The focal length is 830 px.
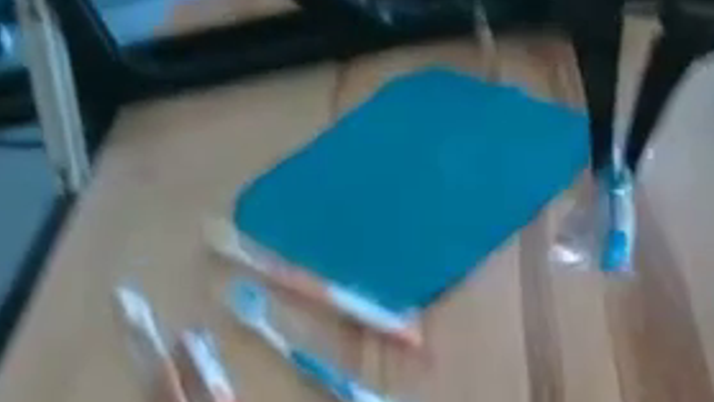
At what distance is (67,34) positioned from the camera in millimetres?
701

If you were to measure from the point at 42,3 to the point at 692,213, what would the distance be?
0.50m

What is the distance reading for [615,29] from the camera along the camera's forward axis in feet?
1.07

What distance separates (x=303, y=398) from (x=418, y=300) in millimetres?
81

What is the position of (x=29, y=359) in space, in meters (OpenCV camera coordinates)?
(-0.188, 0.096, 0.530)

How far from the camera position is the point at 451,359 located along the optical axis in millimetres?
425

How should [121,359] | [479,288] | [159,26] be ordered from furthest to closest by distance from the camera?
[159,26]
[121,359]
[479,288]

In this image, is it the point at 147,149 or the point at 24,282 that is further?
the point at 147,149

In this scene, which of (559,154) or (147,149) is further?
(147,149)

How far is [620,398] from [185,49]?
0.50m

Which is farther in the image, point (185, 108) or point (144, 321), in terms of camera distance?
point (185, 108)

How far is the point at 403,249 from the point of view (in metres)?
0.50

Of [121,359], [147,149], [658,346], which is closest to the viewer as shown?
[658,346]

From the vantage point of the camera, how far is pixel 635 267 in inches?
16.95

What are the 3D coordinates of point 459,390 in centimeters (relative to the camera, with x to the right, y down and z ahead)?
(5.1, 9.4, 40.7)

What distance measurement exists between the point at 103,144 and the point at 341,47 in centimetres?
19.7

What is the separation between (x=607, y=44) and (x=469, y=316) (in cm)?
17.3

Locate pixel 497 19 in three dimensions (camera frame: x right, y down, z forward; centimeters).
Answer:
(11.2, -14.2, 66.1)

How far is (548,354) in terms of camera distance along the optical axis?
0.41 metres

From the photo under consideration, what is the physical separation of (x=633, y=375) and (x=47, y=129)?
0.48m

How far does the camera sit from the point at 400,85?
637mm

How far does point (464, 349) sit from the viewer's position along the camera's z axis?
42.6 centimetres

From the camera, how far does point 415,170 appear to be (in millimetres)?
554
